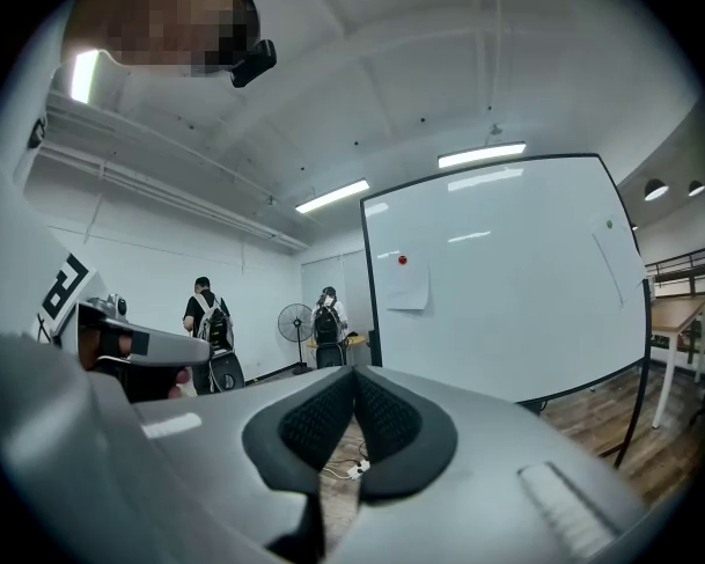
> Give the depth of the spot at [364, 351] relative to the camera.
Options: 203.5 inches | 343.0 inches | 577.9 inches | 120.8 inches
120.8 inches
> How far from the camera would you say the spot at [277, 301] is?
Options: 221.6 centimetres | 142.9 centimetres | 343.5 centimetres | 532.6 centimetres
343.5 centimetres
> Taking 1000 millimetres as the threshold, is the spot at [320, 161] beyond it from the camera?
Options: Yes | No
Yes
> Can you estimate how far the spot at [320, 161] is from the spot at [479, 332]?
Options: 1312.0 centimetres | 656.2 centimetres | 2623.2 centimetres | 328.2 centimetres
328.2 centimetres
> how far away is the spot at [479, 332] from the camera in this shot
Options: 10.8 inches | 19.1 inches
19.1 inches
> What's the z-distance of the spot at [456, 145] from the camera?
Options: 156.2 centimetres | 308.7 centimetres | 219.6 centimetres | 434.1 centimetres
219.6 centimetres
